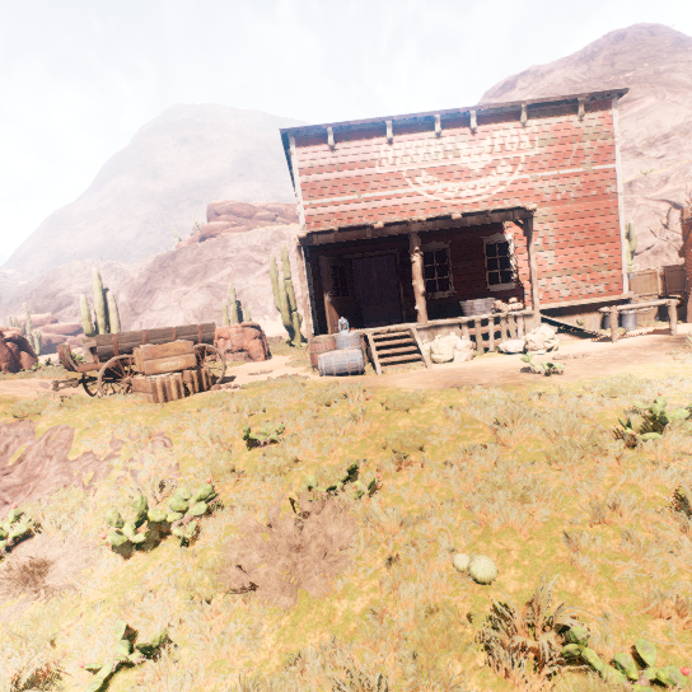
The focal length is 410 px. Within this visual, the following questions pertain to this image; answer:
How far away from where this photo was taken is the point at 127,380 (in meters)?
8.88

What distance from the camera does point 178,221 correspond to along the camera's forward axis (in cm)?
7858

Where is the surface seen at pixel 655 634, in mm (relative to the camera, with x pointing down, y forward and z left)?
(2013, 2848, -2159)

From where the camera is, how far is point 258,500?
494cm

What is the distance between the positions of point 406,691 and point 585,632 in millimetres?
1271

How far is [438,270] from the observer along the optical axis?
2084 cm

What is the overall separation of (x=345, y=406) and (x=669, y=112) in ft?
142

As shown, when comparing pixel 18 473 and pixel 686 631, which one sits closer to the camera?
pixel 686 631

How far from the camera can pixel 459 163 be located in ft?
41.7

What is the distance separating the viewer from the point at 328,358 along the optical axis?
9.37 m

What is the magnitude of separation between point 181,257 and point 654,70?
174ft

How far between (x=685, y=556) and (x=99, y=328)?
1980 centimetres

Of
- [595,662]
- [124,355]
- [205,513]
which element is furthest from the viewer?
[124,355]

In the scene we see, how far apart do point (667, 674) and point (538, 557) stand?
116 cm

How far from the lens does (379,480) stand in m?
5.01

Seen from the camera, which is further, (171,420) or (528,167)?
(528,167)

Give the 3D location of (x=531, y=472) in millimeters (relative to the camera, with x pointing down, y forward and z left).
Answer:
(1448, 4667, -2108)

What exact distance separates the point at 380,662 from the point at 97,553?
355cm

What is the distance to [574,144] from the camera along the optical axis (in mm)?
12861

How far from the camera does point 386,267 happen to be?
20.7 meters

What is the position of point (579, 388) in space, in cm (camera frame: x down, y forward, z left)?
(69, 665, -376)

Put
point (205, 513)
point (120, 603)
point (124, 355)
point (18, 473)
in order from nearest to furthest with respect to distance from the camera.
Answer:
point (120, 603), point (205, 513), point (18, 473), point (124, 355)

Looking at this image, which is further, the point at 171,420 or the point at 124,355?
the point at 124,355
